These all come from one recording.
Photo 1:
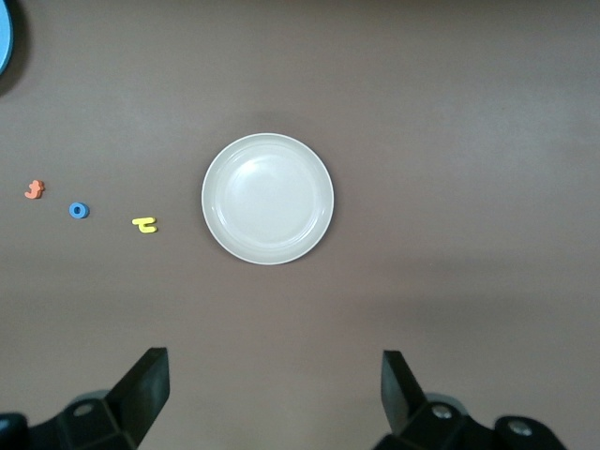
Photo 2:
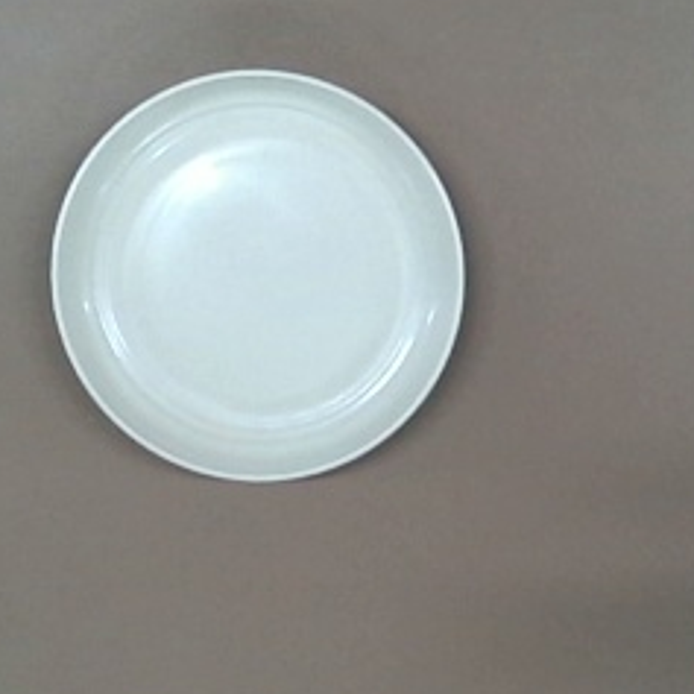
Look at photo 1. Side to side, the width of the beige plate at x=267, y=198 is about eight inches.
